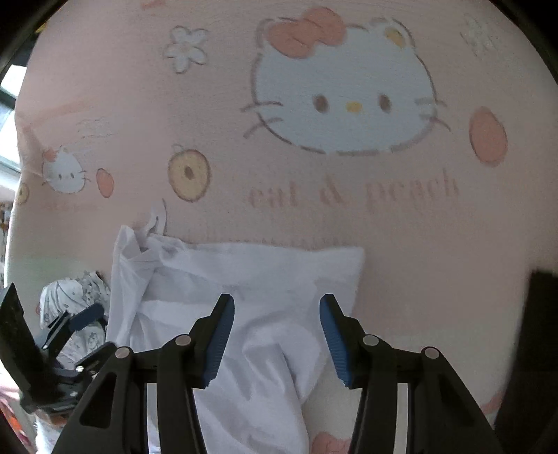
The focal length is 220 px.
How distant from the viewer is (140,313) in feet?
0.85

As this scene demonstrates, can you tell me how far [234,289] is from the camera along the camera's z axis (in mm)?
223

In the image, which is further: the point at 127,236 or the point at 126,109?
the point at 127,236

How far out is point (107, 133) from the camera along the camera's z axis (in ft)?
0.64

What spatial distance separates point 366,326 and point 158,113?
0.33 metres

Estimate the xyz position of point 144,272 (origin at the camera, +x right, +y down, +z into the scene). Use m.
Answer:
(-0.189, 0.048, 0.256)

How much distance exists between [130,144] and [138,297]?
8.32 inches

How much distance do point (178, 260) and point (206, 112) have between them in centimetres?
18.2

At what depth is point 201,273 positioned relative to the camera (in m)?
0.24

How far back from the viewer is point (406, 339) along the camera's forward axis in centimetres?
17.6

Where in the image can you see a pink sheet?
(349, 224)

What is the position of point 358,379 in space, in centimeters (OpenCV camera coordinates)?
(2.9, 5.2, 6.2)

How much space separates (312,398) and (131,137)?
39.3 cm

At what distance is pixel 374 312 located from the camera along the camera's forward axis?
19.5 centimetres

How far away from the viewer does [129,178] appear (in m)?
0.24

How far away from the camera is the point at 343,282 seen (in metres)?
0.20

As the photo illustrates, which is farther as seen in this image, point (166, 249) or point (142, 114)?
point (166, 249)
